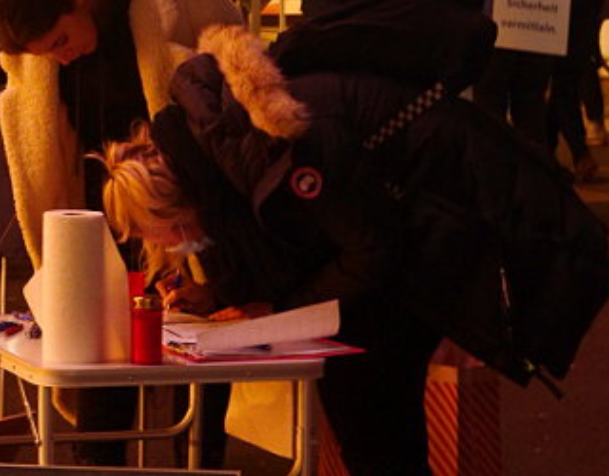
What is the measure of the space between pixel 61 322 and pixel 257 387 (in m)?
1.47

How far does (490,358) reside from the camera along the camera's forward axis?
5552 mm

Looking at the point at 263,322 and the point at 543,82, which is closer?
the point at 263,322

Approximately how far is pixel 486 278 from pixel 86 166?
142 centimetres

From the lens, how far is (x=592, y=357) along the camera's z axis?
9503mm

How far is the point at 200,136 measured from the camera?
537cm

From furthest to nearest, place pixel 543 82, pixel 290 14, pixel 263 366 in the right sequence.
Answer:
pixel 290 14 → pixel 543 82 → pixel 263 366

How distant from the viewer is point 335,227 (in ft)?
17.8

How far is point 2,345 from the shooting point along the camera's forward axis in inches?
217

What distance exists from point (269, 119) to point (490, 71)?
27.0ft

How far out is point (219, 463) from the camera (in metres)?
6.98

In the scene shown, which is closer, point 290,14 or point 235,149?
point 235,149

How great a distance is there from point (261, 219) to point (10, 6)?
2.86ft

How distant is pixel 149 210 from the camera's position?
5360 mm

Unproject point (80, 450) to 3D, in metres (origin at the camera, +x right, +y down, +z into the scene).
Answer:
(-0.59, 0.56, 6.88)

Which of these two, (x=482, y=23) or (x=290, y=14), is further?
(x=290, y=14)

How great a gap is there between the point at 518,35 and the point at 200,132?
8204 mm

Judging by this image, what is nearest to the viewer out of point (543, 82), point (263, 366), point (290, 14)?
point (263, 366)

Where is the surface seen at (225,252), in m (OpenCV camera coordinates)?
(-0.16, 0.03, 5.44)

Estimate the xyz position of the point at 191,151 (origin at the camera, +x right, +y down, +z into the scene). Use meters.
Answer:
(-0.23, -0.18, 5.37)

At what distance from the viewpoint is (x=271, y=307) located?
5.70m

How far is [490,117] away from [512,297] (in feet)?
1.30

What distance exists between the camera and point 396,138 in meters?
5.56
